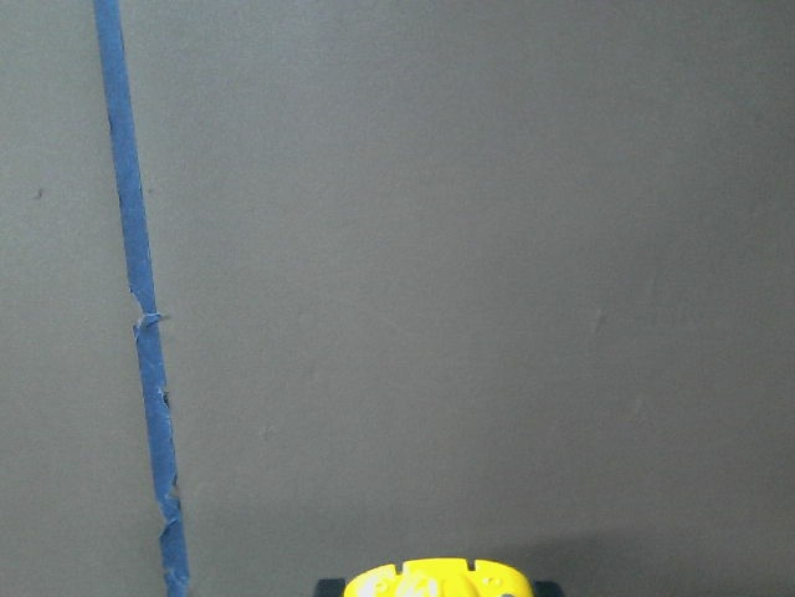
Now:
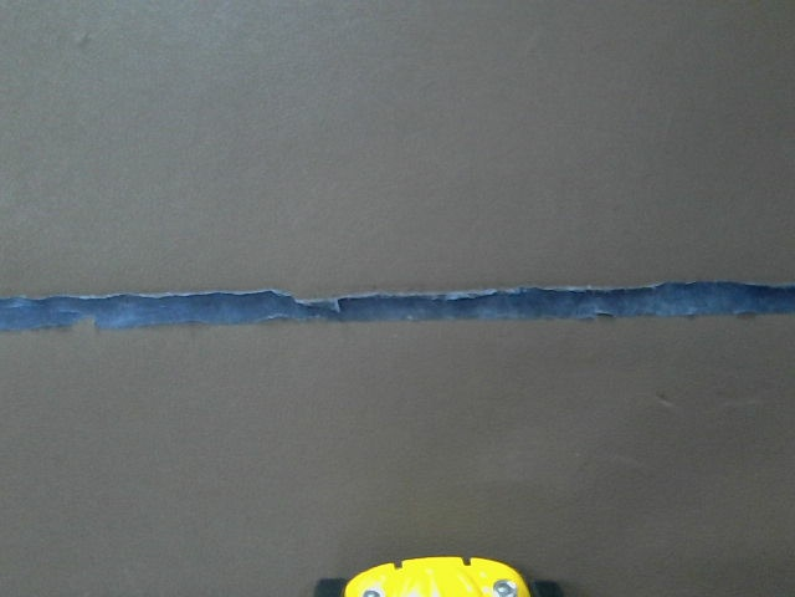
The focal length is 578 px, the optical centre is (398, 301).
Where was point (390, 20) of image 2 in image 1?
[509, 391]
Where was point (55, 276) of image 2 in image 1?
out of view
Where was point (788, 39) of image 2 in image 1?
out of view
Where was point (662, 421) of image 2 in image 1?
out of view
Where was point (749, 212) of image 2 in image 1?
out of view
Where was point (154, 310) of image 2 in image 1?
out of view
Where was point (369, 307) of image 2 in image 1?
out of view
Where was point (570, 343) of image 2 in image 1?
out of view
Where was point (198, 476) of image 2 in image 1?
out of view
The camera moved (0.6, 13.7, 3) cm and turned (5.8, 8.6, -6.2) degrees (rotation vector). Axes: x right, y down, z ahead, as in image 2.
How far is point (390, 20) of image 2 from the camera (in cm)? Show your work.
In image 1: (509, 391)
Lens distortion: small
With the camera's turn undone = (509, 391) rotated by (-5.8, -8.6, 6.2) degrees = (409, 457)
Parallax in y = 457 − 20 = 437 px
Pixels from centre = 457 − 301 = 156 px
Depth = (focal length × move down − pixels from centre × move ahead) / parallax = (578 × 13.7 − 156 × 3) / 437 = (7918.6 − 468) / 437 = 7450.6 / 437 = 17.0 cm
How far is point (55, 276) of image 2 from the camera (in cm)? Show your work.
In image 1: out of view, so can't triangulate
Estimated depth ≈ 16.0 cm
